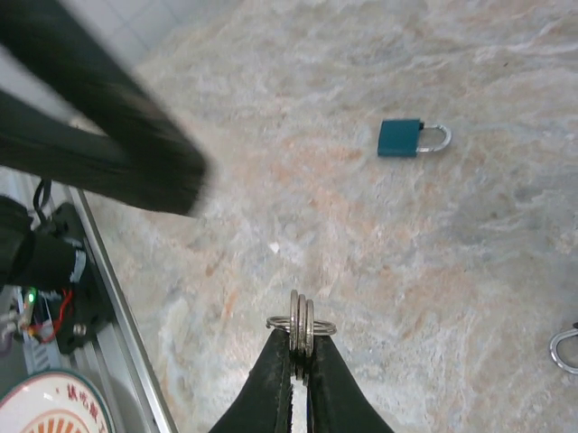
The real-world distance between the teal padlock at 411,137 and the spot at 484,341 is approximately 17.6 cm.
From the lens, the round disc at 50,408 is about 34.3 cm away.
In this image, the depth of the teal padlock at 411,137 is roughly 31.6 cm.
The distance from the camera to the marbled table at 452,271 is 27.3 cm.
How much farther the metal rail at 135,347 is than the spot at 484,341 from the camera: 10.1 cm.
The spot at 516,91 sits 31.1 cm from the camera.
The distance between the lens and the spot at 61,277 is 38.0 cm.
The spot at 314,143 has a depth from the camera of 36.9 cm.
